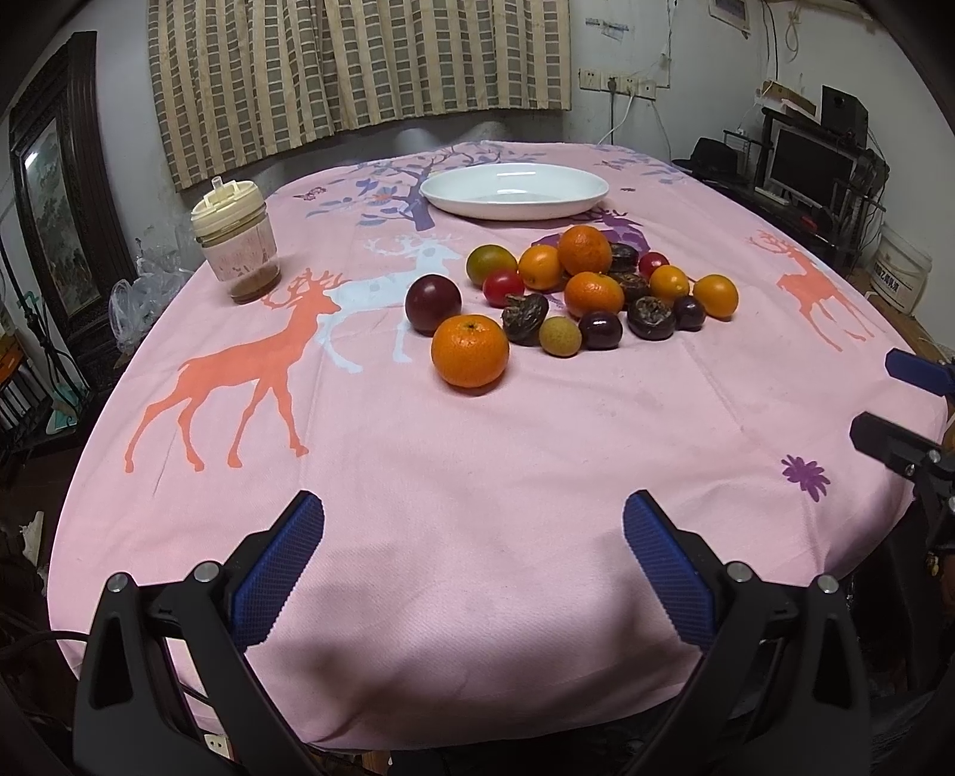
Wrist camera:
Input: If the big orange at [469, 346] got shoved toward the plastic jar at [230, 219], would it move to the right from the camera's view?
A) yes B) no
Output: B) no
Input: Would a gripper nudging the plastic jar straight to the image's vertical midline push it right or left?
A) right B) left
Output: A) right
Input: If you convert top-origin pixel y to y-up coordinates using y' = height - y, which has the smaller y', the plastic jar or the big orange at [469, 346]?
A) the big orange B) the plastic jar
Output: A) the big orange
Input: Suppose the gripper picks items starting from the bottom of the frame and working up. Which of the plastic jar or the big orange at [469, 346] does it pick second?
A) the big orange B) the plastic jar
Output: B) the plastic jar
